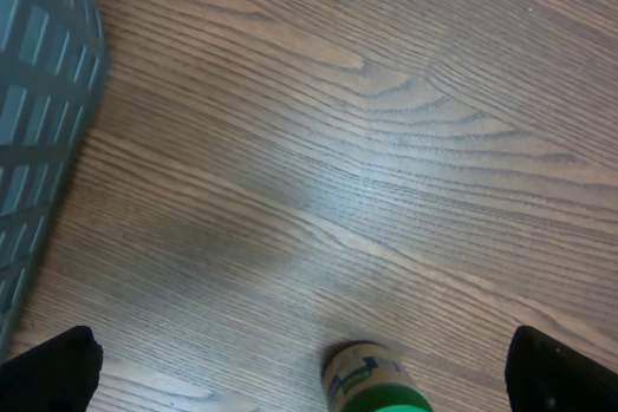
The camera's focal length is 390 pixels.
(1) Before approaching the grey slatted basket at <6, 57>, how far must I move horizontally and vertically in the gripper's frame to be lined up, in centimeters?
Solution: Left 10.7 cm, then up 6.2 cm
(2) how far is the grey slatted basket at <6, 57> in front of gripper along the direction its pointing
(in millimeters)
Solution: Around 88 mm
